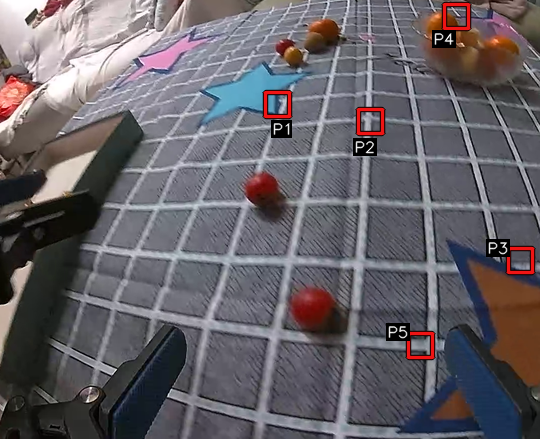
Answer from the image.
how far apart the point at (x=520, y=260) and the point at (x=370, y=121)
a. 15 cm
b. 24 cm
a
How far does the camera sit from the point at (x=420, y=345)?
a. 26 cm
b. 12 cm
b
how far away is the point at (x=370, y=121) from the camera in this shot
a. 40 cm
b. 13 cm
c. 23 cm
c
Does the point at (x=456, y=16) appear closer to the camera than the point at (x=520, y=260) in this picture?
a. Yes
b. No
b
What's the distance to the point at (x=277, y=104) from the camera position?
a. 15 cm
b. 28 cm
b
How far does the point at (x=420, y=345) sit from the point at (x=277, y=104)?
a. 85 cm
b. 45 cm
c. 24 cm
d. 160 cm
c
